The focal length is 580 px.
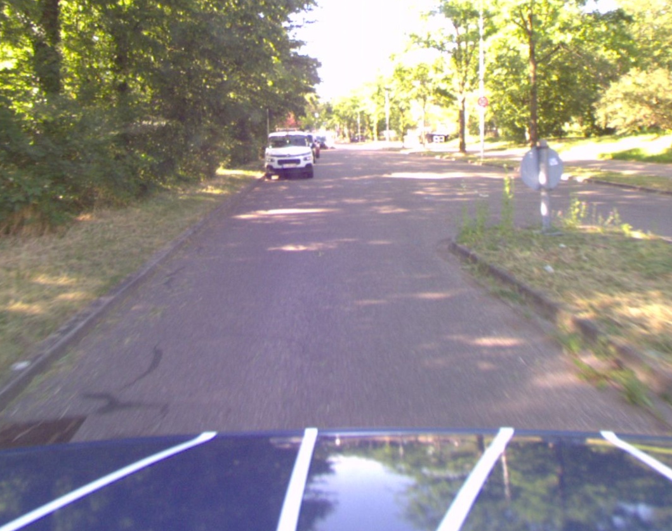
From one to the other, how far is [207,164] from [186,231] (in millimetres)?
8529

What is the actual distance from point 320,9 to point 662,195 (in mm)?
13592

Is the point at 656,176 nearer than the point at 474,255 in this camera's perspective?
No

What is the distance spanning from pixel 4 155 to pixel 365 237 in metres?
5.30

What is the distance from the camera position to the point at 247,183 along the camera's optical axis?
18.6 m

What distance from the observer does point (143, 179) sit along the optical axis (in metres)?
12.8

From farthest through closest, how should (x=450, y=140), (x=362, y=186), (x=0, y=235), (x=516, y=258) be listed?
(x=450, y=140) > (x=362, y=186) > (x=0, y=235) > (x=516, y=258)

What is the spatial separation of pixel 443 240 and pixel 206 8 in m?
8.69

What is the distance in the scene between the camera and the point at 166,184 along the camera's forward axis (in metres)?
12.9

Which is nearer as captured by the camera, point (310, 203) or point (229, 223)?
point (229, 223)

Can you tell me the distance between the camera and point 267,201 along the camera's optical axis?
14.9 metres

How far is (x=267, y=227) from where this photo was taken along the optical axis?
10.8 m

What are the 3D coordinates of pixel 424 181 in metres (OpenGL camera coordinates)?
(2.86, 2.82, -19.18)

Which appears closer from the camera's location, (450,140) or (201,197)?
(201,197)

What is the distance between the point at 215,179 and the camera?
1940 centimetres

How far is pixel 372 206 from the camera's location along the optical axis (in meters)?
13.0

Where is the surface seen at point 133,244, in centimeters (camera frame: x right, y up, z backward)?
(-300, 32, -849)

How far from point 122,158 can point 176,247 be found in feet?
12.1

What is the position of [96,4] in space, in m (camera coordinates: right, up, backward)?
(-4.89, 5.20, -10.66)

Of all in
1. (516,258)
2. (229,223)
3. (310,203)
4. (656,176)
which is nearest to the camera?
(516,258)

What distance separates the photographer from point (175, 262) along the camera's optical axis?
803 centimetres

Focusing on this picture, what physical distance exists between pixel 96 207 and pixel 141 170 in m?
1.63

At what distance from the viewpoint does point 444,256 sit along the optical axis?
7.84 m
